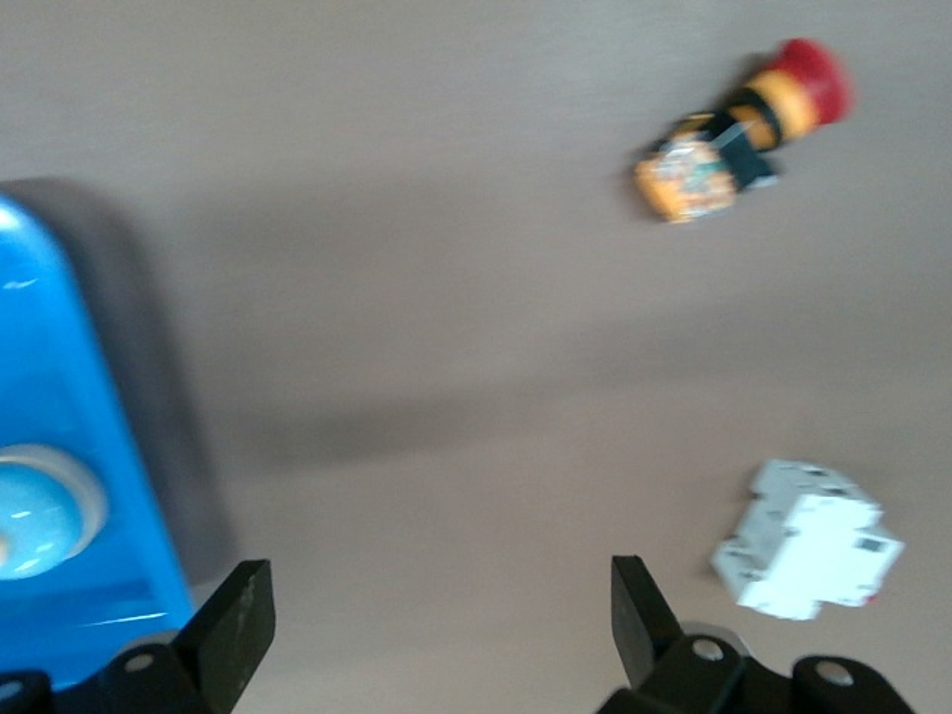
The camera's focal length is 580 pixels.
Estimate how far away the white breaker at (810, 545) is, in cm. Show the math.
Actual size ≈ 8.4 cm
Edge pixels: (773, 616), (847, 478)
Size in pixels = sqrt((847 - 773)^2 + (616 - 478)^2) = 157 px
Depth = focal length * actual size / size in pixels = 580 * 8.4 / 157 = 31.0 cm
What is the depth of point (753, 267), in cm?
27.4
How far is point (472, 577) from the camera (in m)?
0.330
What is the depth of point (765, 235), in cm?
26.9
